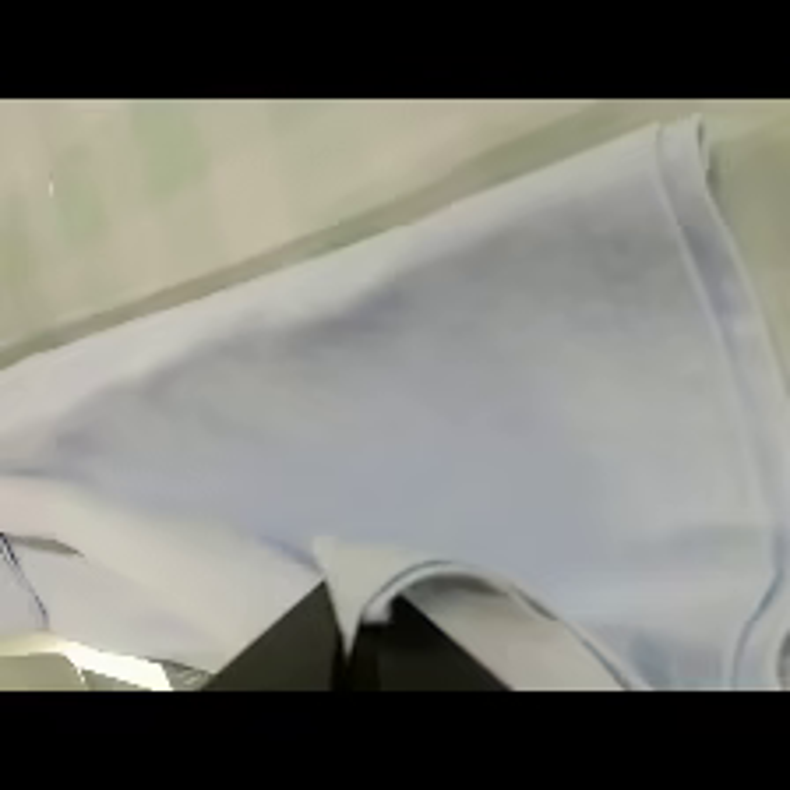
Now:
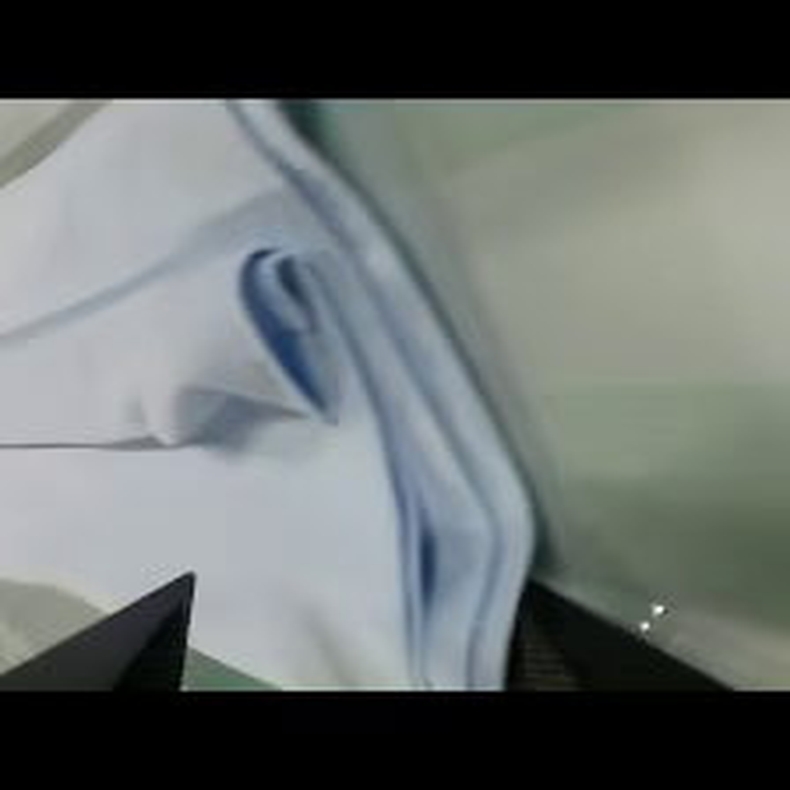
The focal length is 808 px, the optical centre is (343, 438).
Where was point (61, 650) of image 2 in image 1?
on the gripper
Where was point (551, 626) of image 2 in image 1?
on the gripper
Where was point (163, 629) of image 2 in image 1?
on the gripper
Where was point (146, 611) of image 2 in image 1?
on the gripper
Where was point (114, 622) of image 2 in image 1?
on the gripper
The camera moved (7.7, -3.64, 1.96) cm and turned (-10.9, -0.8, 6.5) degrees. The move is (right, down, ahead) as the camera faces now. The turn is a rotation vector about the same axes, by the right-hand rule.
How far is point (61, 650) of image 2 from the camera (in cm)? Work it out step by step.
In image 1: it moves with the camera, so can't triangulate
Depth by eye ≈ 14.7 cm
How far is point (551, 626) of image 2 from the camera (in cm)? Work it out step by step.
In image 1: it moves with the camera, so can't triangulate
Depth by eye ≈ 16.6 cm
